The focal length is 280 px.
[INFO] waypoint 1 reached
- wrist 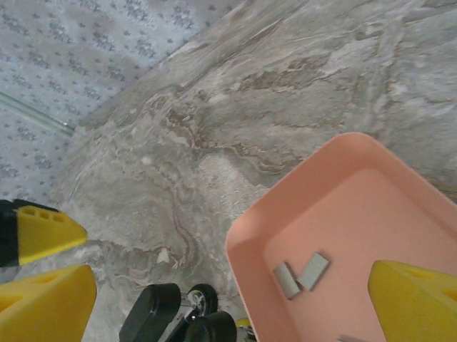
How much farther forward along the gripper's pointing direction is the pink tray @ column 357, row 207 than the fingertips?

Approx. 104mm.

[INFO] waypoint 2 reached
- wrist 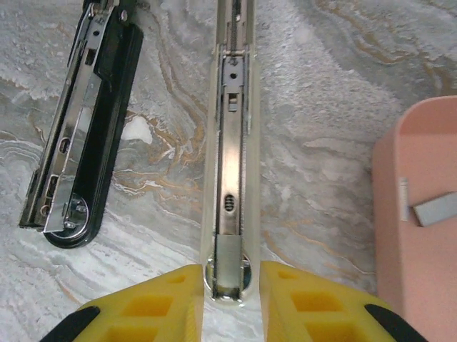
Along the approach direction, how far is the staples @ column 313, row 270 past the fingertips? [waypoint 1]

Approx. 82mm.

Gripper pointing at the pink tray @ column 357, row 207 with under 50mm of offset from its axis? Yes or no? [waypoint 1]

No.

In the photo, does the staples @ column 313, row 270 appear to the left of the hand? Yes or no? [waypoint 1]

No.

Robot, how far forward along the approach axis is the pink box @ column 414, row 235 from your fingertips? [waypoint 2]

Approx. 60mm.

